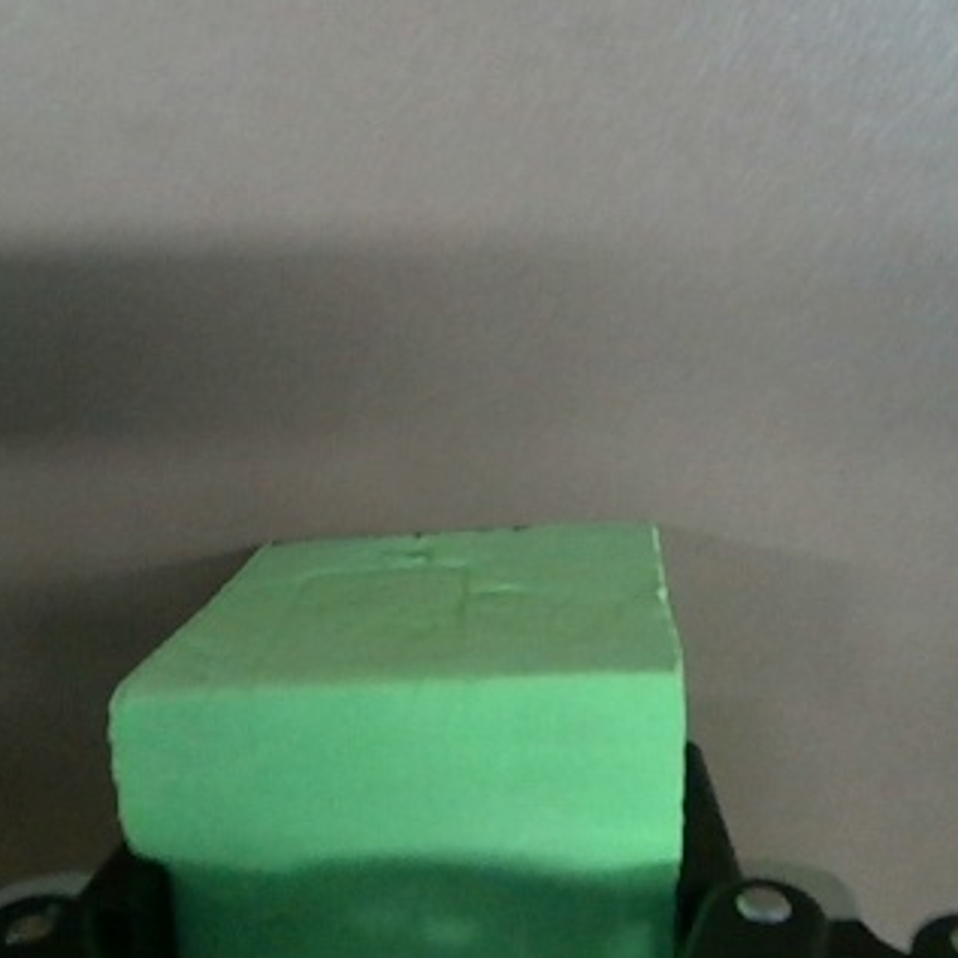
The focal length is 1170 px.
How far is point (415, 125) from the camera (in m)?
0.166
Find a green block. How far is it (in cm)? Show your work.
Position in the image: (397, 769)
Edges: (122, 806), (681, 806)
Size in the image = 681 - 122 = 559 px
Real size ~ 5.8 cm
Depth = focal length * real size / size in the image = 1170 * 5.8 / 559 = 12.1 cm
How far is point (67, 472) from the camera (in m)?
0.176
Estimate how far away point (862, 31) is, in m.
0.161
